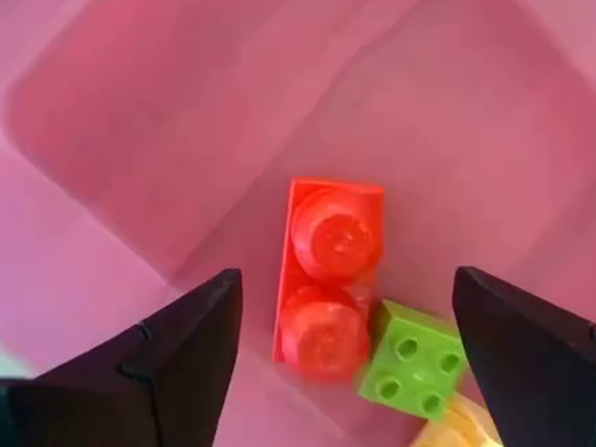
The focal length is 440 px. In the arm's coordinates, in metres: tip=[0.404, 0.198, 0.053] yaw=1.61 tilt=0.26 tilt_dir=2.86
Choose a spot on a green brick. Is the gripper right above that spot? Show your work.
Green brick: pixel (409, 379)
Where the gripper would land: (340, 265)
Offset right in the picture ≈ 0.027 m
Offset up in the picture ≈ -0.046 m
Picture right, in the arm's axes = (cos(yaw), sin(yaw)) = (cos(1.61), sin(1.61)) = (-0.039, 0.999)
Picture up, in the arm's axes = (-sin(yaw), cos(yaw)) = (-0.999, -0.039)
Move = offset right × picture right + offset up × picture up = 0.027 × (-0.039, 0.999) + (-0.046) × (-0.999, -0.039) = (0.045, 0.029) m
Goal = tip + move = (0.404, 0.198) + (0.045, 0.029) = (0.449, 0.227) m
Distance to move = √(0.045² + 0.029²) = 0.054 m
Lined up (within 0.02 m)? 0.054 ≥ 0.02, so no
